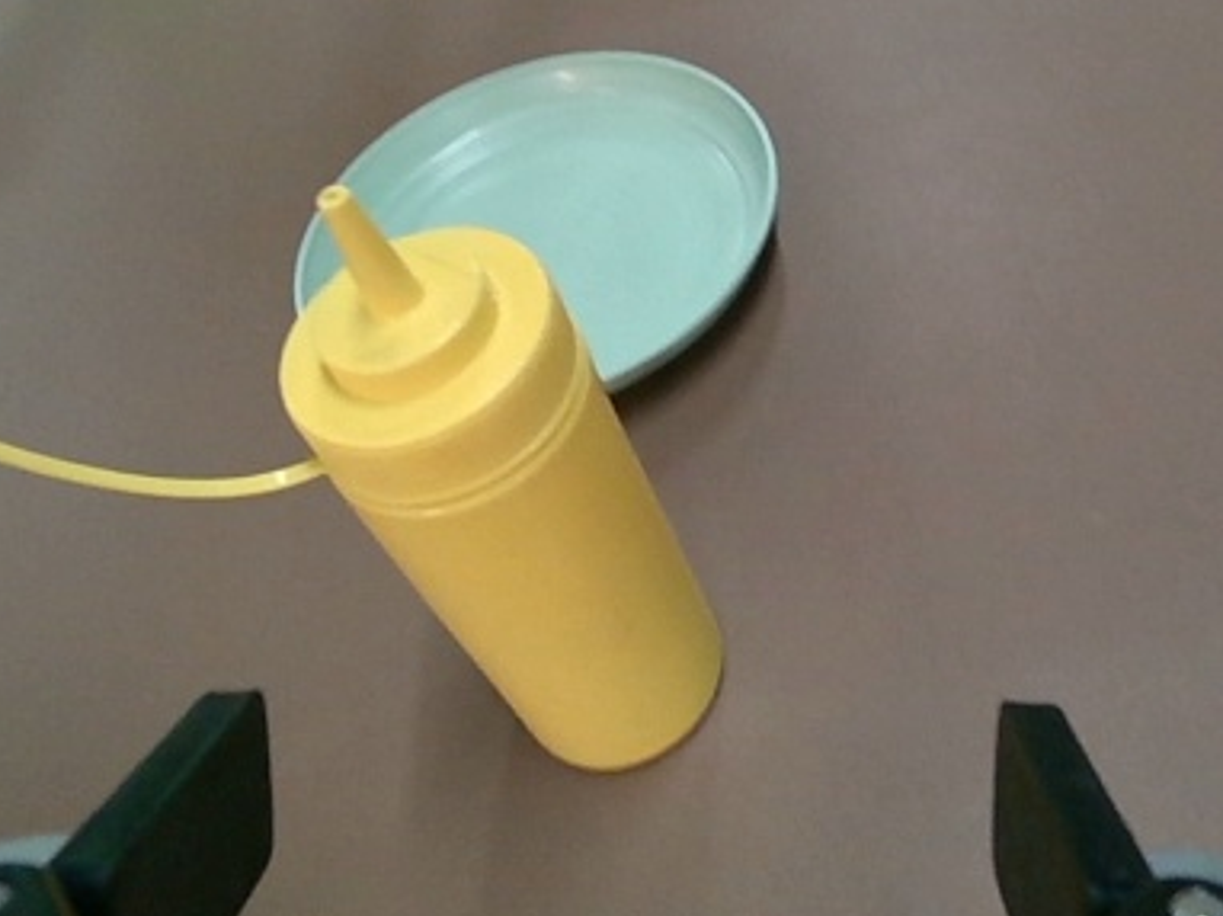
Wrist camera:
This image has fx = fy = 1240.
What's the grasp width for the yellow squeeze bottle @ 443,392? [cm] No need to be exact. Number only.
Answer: 6
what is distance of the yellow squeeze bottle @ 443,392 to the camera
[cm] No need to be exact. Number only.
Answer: 24
